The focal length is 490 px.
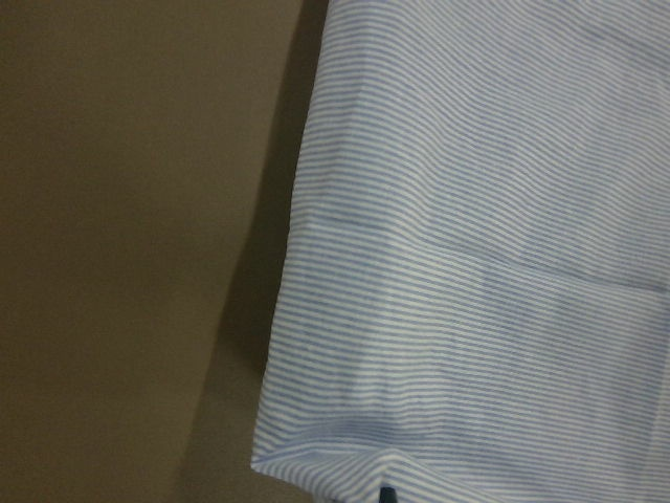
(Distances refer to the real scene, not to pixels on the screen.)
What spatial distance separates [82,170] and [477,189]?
151 millimetres

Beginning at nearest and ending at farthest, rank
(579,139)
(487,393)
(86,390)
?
(86,390) → (487,393) → (579,139)

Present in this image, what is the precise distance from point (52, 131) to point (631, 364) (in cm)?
26.4

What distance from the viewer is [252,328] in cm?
18.8

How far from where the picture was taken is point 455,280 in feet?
0.636

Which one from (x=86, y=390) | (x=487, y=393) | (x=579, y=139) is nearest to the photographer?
(x=86, y=390)

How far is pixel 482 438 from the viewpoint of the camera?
0.200m

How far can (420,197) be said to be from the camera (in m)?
0.186

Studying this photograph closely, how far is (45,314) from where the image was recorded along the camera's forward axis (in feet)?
0.551

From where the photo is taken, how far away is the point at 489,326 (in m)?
0.202

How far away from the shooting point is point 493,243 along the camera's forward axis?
0.672 ft

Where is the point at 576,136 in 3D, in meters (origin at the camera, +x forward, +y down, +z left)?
(0.224, -0.054, -0.111)

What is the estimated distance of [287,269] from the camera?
0.172 meters

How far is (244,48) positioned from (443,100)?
7.9 cm

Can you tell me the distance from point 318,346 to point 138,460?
0.080 meters

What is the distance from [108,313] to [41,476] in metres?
0.060

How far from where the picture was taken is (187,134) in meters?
0.180

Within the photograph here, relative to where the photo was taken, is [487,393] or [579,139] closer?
[487,393]

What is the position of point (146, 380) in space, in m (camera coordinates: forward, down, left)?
(0.178, 0.046, 0.069)

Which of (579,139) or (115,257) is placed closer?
(115,257)

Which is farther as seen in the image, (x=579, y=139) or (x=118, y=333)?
(x=579, y=139)

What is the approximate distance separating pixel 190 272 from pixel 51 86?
79 millimetres

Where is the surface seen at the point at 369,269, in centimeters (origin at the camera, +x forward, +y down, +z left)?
(17.3, 0.5, -1.2)
